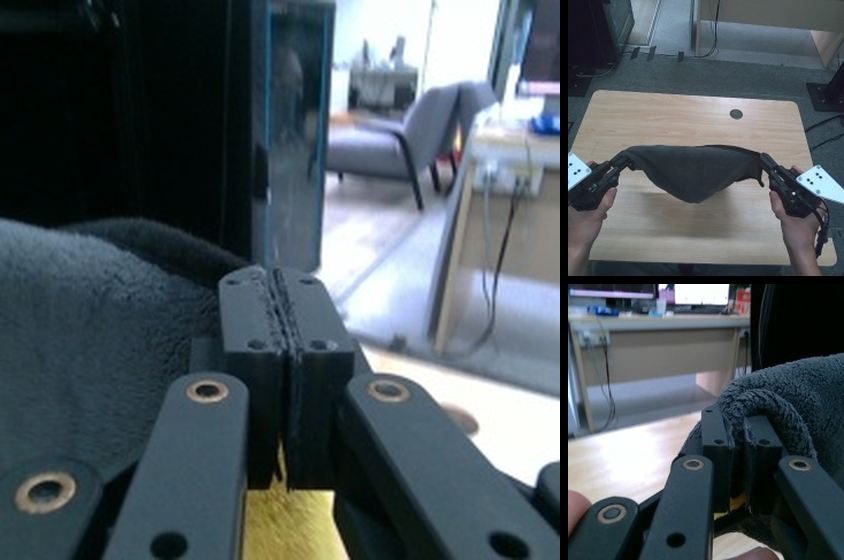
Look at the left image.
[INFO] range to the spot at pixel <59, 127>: 55 in.
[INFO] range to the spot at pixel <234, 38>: 53 in.
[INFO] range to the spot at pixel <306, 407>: 3 in.
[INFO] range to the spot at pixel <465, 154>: 62 in.
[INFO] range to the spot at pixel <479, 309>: 71 in.
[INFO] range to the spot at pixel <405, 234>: 116 in.
